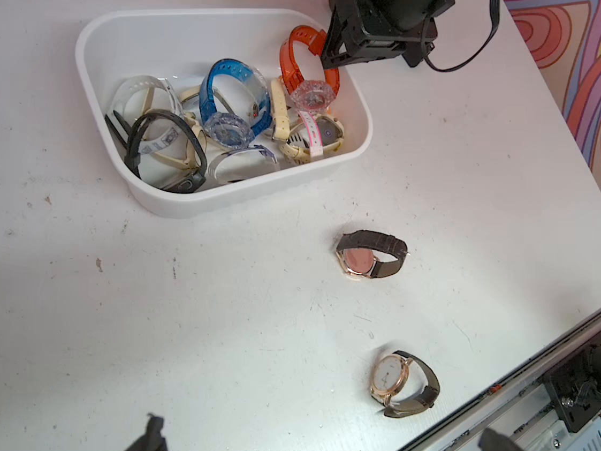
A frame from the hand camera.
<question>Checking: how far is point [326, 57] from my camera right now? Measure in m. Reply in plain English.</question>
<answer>Maybe 0.377 m.</answer>
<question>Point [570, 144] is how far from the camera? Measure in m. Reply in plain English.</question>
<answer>0.631 m or so.</answer>
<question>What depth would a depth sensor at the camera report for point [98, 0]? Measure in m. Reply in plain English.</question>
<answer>Roughly 0.380 m from the viewpoint.</answer>
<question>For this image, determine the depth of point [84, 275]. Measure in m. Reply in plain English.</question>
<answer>It's 0.288 m away.</answer>
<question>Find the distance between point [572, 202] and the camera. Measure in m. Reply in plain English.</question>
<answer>It's 0.571 m away.</answer>
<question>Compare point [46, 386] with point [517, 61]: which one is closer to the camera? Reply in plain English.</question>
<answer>point [46, 386]</answer>
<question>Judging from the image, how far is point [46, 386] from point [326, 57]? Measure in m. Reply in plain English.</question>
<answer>They're about 0.357 m apart.</answer>
